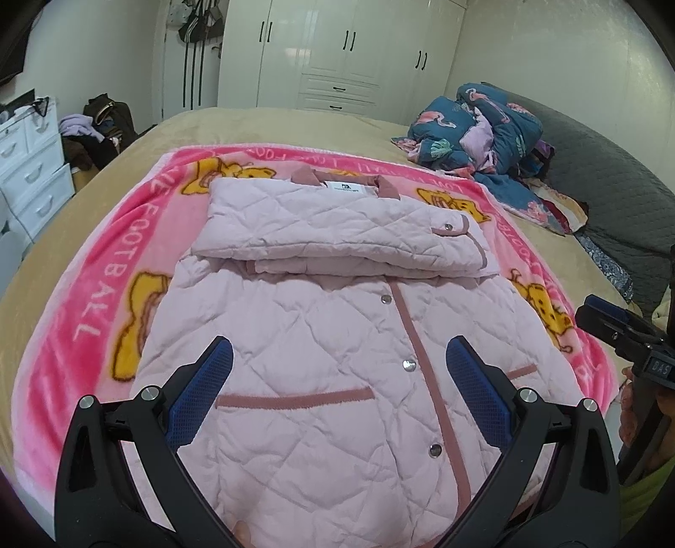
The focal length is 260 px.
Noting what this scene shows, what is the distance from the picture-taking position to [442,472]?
0.583 feet

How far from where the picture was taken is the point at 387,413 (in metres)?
0.216

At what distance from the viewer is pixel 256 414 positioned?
7.59 inches

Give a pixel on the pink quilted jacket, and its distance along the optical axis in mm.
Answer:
(338, 337), 277 mm

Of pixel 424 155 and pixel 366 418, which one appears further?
pixel 424 155

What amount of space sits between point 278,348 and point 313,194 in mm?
258

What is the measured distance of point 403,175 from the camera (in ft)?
2.490

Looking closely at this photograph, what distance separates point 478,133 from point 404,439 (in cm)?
120.7

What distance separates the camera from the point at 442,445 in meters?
0.201

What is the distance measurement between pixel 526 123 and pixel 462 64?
1934 millimetres

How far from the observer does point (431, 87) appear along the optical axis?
222.7cm

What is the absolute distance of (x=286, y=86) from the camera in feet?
6.628

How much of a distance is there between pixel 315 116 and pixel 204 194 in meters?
1.157

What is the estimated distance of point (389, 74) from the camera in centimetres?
208.3

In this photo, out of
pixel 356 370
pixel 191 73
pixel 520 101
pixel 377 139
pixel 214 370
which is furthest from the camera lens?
pixel 191 73

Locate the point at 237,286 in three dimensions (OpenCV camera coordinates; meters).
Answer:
(-0.122, 0.015, 0.304)

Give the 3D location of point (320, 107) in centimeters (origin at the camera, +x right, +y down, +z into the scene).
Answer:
(-17.6, -168.6, 225.4)

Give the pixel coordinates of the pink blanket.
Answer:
(96, 303)

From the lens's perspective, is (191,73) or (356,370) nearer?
(356,370)
